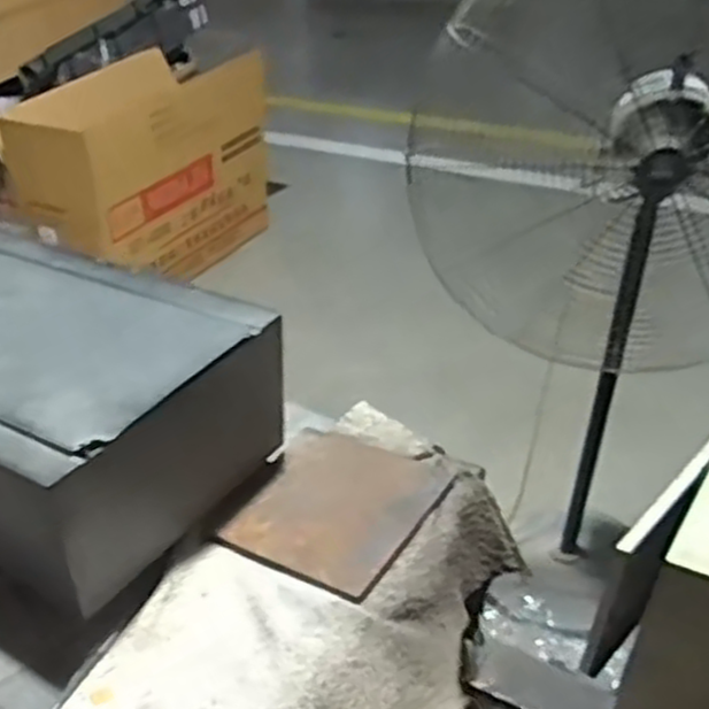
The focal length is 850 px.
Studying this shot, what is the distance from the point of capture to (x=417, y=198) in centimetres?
170.5

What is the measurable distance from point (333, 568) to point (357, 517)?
75 mm

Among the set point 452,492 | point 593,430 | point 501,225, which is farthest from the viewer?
point 593,430

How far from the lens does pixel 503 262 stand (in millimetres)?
1756

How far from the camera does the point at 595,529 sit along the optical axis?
235.3 cm

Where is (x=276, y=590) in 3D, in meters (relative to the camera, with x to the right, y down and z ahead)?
(-0.073, 0.222, 0.781)

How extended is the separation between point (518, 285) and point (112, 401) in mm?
1184

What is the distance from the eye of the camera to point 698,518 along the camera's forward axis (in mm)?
1323

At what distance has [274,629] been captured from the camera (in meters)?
0.740

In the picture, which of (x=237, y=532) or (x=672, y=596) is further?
(x=672, y=596)

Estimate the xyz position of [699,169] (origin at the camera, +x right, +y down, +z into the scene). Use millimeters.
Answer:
(524, -270, 1554)

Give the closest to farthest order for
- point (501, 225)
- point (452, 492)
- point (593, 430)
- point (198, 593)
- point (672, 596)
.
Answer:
1. point (198, 593)
2. point (452, 492)
3. point (672, 596)
4. point (501, 225)
5. point (593, 430)

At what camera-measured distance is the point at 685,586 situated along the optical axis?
1.230 m

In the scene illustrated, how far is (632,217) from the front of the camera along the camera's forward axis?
65.66 inches

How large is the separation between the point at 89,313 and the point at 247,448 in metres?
0.225

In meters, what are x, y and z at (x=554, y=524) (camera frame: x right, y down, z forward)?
(0.483, 0.430, 2.177)

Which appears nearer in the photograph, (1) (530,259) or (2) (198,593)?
(2) (198,593)

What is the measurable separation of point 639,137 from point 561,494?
896mm

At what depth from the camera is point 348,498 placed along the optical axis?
887mm

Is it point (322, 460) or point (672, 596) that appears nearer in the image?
point (322, 460)

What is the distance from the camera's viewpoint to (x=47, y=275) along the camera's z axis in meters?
0.924

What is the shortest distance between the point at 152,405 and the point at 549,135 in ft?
3.722

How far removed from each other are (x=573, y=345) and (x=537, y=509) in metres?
0.529
